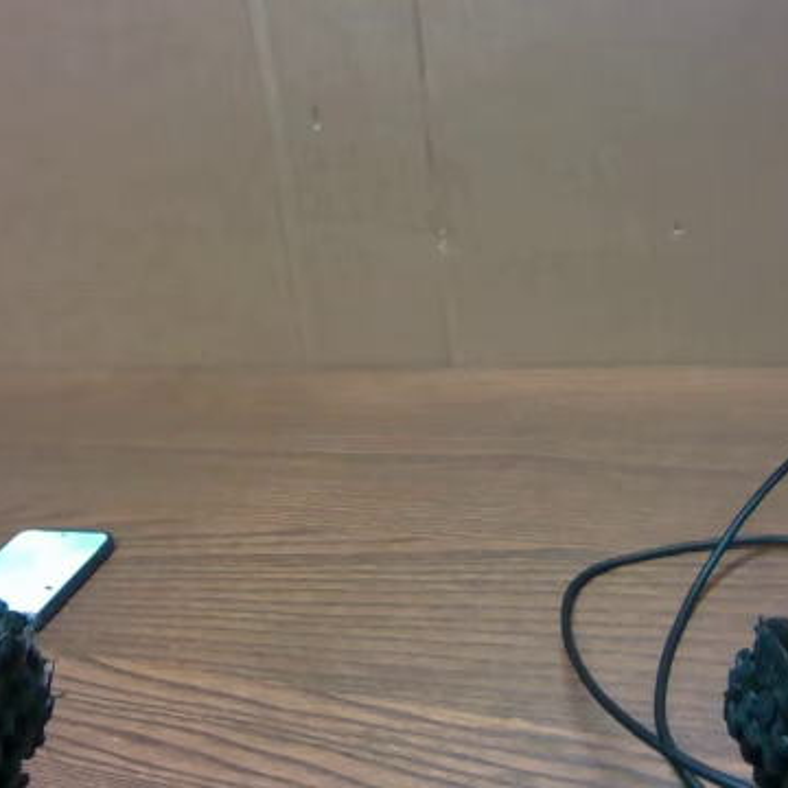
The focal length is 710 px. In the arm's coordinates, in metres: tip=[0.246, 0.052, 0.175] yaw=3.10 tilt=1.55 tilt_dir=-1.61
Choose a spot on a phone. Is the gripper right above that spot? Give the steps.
Phone: at (18, 578)
Going straight down, the gripper lands: below the image
Error right in the image ≈ -0.260 m
Error up in the image ≈ 0.261 m
Image right, in the arm's axes = (cos(yaw), sin(yaw)) = (cos(3.10), sin(3.10)) = (-0.999, 0.042)
Image up, in the arm's axes = (-sin(yaw), cos(yaw)) = (-0.042, -0.999)
Move = error right × image right + error up × image up = -0.260 × (-0.999, 0.042) + 0.261 × (-0.042, -0.999) = (0.249, -0.272) m
New position = tip + move = (0.246, 0.052) + (0.249, -0.272) = (0.495, -0.220) m
Distance to move = √(0.249² + (-0.272)²) = 0.369 m
Lined up (within 0.02 m)? 0.369 ≥ 0.02, so no
